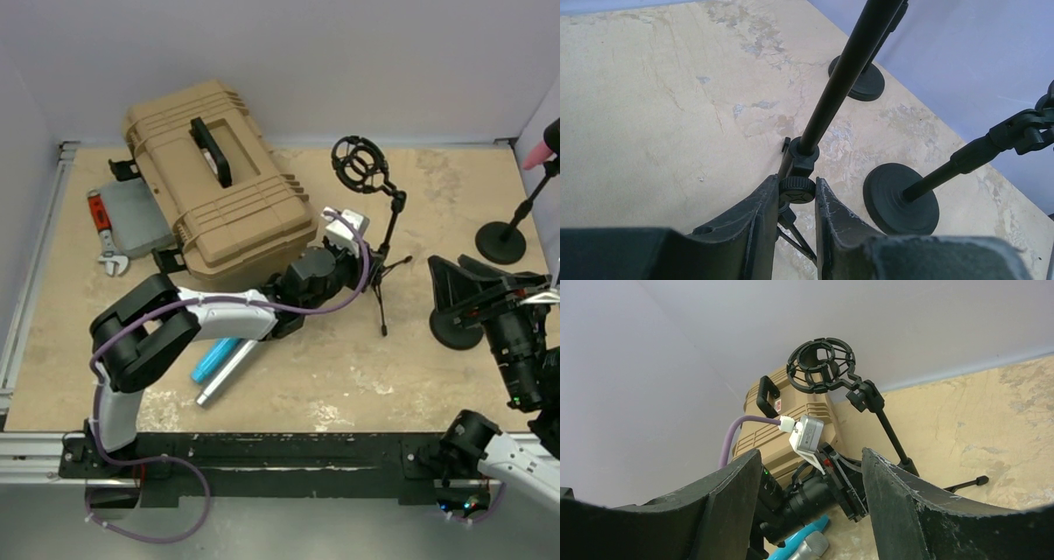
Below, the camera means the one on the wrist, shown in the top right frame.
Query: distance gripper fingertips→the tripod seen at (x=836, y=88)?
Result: 0.067 metres.
